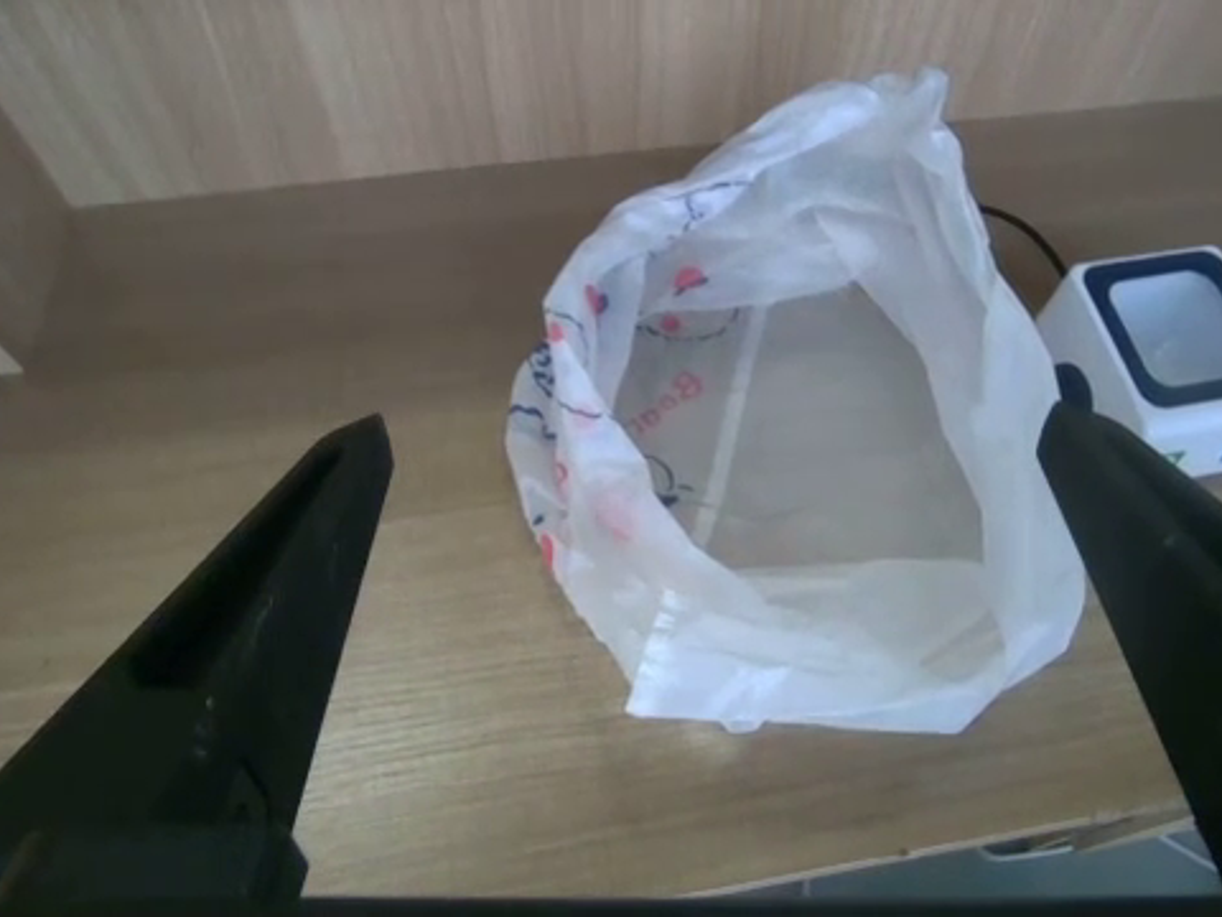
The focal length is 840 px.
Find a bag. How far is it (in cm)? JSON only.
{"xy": [800, 510], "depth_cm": 42.6}
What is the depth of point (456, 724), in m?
0.369
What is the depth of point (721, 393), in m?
0.462
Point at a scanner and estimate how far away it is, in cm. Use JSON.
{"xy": [1197, 357], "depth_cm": 41.5}
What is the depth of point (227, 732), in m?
0.079
